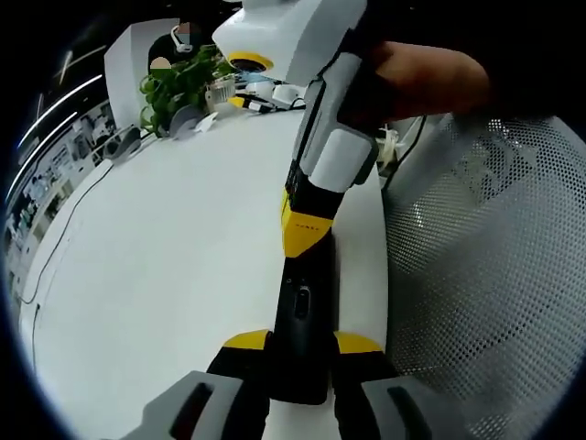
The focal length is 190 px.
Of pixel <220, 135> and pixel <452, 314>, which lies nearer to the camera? pixel <452, 314>
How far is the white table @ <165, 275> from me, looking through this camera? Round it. about 15cm
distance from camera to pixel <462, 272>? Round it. about 9cm
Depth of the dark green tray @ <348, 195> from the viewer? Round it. The camera can't see the dark green tray from here.
